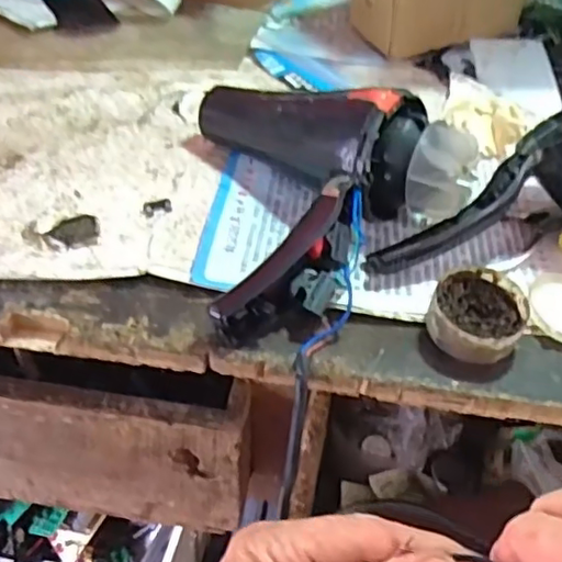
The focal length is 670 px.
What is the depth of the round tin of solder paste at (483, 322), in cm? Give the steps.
Opposite edges: (425, 315), (529, 315)
Real span ≈ 6.1 cm
Apparent span = 529 − 425 = 104 px
Distance from the camera = focal length × real span / apparent span = 670 × 6.1 / 104 = 39.3 cm
